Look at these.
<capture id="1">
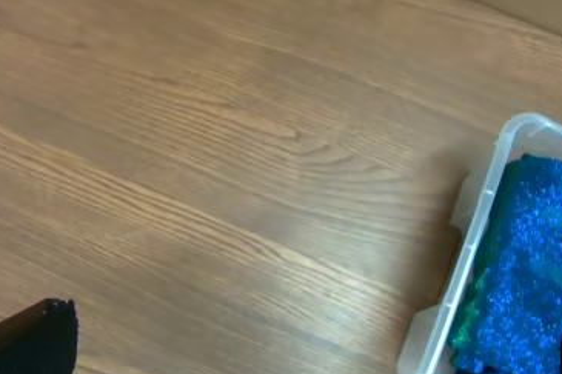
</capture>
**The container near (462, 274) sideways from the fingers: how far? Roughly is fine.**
Right by 118 mm

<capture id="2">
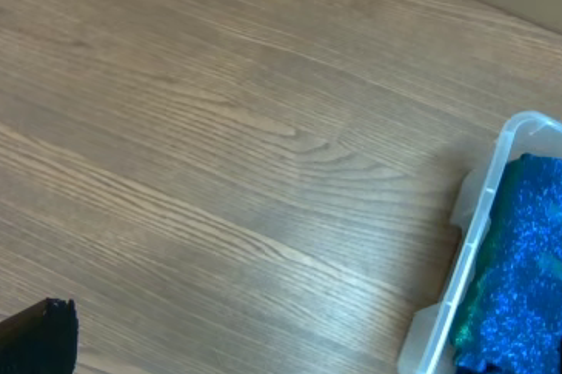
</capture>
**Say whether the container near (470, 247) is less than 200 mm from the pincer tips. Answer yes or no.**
No

